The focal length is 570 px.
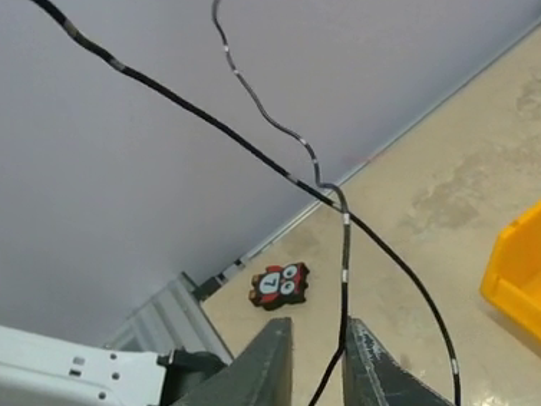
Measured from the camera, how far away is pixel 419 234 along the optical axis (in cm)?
63.6

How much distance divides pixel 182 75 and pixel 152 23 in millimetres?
63

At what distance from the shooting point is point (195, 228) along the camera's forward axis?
75.7cm

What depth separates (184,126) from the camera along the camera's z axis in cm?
69.2

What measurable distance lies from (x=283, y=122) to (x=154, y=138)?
168 millimetres

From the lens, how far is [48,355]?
0.426 meters

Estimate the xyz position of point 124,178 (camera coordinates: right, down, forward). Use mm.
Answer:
(-170, -27, 685)

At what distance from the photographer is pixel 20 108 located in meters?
0.607

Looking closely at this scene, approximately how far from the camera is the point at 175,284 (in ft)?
2.526

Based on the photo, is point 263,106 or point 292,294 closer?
point 292,294

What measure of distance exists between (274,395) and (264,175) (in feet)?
2.232

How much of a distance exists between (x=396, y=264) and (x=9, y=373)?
15.54 inches

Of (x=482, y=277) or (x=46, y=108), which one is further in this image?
(x=46, y=108)

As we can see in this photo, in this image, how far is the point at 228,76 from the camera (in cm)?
69.0

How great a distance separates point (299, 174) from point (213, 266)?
175 millimetres

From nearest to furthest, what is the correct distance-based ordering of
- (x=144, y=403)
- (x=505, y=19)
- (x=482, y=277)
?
(x=144, y=403) < (x=482, y=277) < (x=505, y=19)

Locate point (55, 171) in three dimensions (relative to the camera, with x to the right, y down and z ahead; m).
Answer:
(-0.235, -0.033, 0.647)

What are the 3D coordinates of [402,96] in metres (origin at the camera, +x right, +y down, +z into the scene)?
(0.190, -0.151, 0.816)

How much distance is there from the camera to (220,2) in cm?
65.0

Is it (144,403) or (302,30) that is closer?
(144,403)

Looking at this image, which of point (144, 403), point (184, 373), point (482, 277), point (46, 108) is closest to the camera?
point (144, 403)

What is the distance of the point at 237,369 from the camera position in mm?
103
